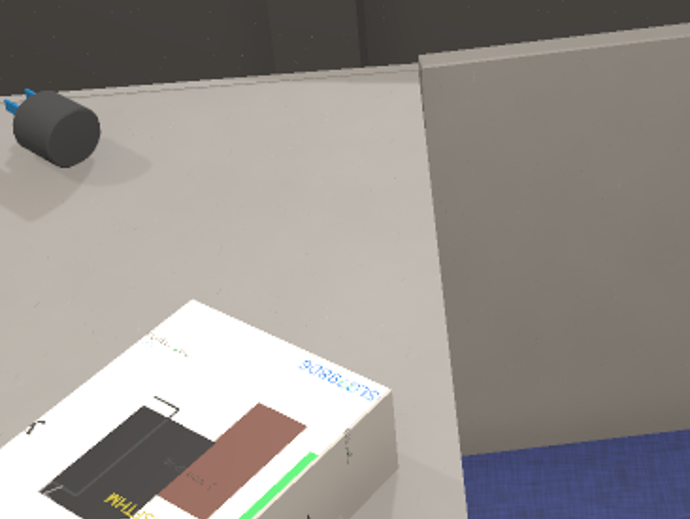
[request] How far is the plug near (55,127) from me, looking through this camera? Answer in a sentence.
[reply] The estimated depth of the plug near (55,127) from the camera is 0.691 metres.
[request] how far is it the plug near (55,127) to pixel (251,278)
Answer in a sentence.
[reply] The actual distance between the plug near (55,127) and pixel (251,278) is close to 0.138 metres.
[request] does the box near (125,518) sit closer to the lens than pixel (485,376) does
True or false?
[reply] True.
[request] distance from camera to pixel (445,265)? Tell me briefly.
[reply] Measured from the camera, pixel (445,265) is 0.838 metres away.
[request] what depth is pixel (489,351) at
Tell me briefly.
[reply] The camera depth at pixel (489,351) is 0.880 metres.
[request] Range to pixel (411,29)? Tell me briefly.
[reply] In camera coordinates, pixel (411,29) has a depth of 0.909 metres.
[request] How far does pixel (602,125) lie from the point of view of this shot? Tell me briefly.
[reply] In camera coordinates, pixel (602,125) has a depth of 0.792 metres.
